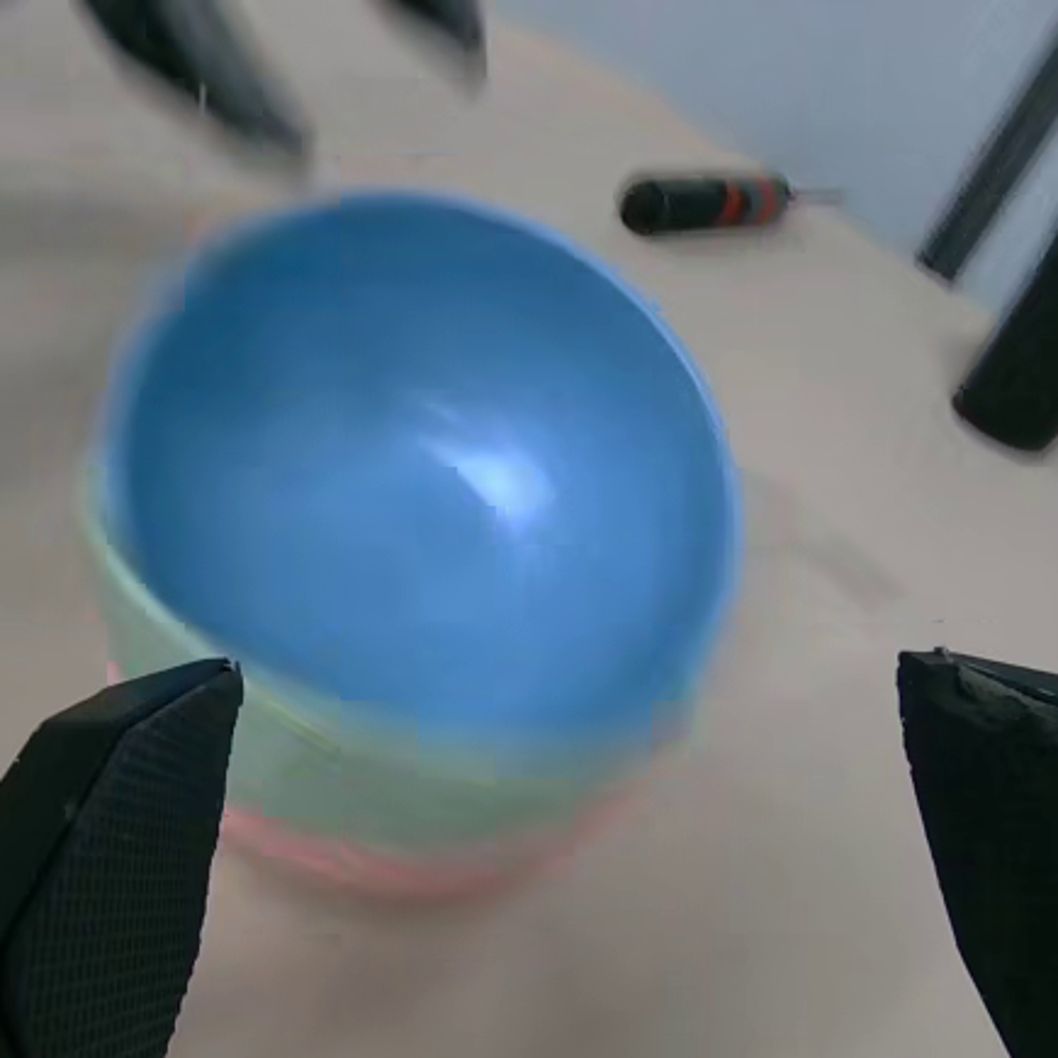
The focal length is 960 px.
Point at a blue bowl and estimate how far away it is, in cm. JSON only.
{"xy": [417, 463], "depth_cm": 25.7}
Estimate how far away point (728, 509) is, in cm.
22.5
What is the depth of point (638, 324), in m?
0.239
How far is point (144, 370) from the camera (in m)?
0.193
